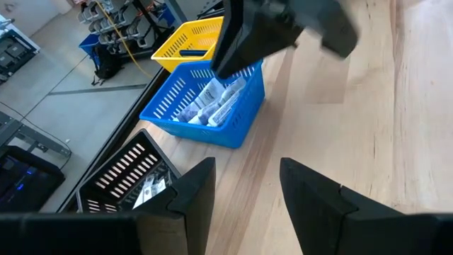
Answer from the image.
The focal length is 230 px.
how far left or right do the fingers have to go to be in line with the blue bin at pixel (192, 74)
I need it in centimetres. 6.8 left
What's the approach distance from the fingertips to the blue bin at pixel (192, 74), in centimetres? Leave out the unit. 27.5
